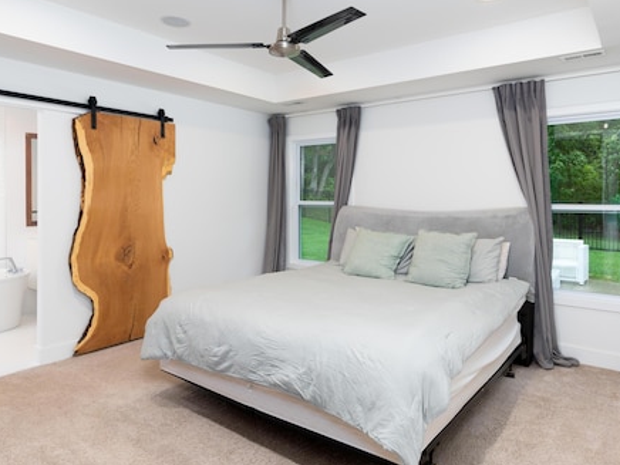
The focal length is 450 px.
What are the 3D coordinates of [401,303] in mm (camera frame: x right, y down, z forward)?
(572, 435, 2767)

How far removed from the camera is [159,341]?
299 centimetres

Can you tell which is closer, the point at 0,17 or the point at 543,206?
the point at 0,17

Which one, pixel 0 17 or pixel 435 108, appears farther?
pixel 435 108

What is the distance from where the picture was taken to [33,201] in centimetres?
521

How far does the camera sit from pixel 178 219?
475 cm

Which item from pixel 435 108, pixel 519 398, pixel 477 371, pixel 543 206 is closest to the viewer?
pixel 477 371

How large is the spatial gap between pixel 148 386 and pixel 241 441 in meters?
1.06

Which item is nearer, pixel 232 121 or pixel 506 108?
pixel 506 108

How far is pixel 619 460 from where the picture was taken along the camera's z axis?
2.29 metres

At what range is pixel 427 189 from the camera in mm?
4397

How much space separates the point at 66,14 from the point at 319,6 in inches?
71.6

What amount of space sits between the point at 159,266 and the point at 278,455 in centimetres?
259

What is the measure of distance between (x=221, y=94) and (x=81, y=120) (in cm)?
131

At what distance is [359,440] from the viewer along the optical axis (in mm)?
2135

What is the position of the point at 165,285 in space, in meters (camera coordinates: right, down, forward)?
(-1.43, 0.52, 4.59)

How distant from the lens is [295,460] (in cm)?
240

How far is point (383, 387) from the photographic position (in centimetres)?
194

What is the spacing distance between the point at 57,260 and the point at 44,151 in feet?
2.99

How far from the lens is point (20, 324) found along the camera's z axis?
4.87 m

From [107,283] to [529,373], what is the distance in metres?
3.63

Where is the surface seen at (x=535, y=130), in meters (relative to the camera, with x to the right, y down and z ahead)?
(1.90, -0.86, 3.61)

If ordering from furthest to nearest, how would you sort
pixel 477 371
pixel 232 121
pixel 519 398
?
1. pixel 232 121
2. pixel 519 398
3. pixel 477 371
